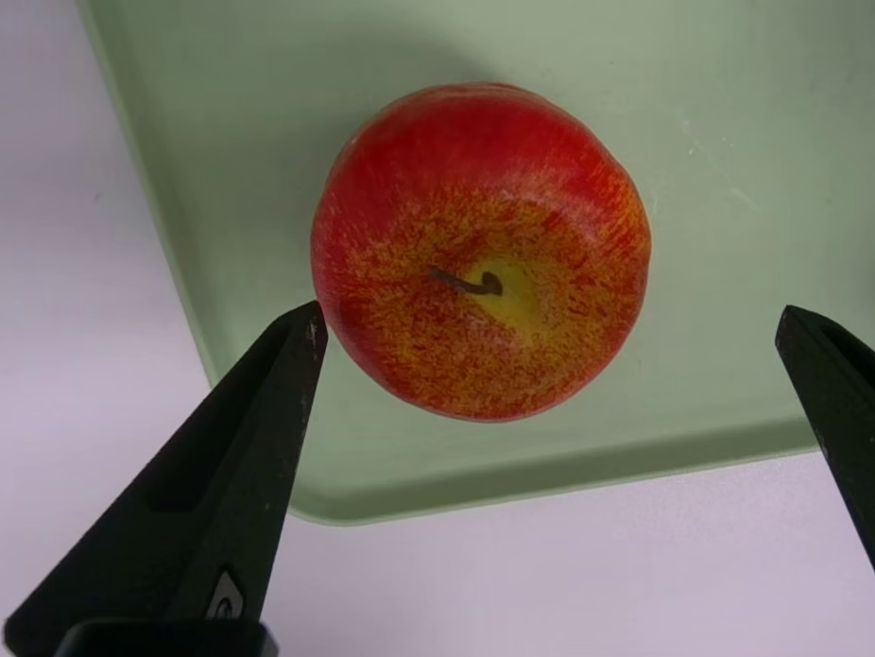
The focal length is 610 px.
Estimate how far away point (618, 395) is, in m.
0.214
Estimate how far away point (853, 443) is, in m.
0.098
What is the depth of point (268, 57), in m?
0.166
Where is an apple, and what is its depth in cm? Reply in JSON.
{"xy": [480, 237], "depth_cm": 12.1}
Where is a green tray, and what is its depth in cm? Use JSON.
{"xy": [862, 143], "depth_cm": 18.9}
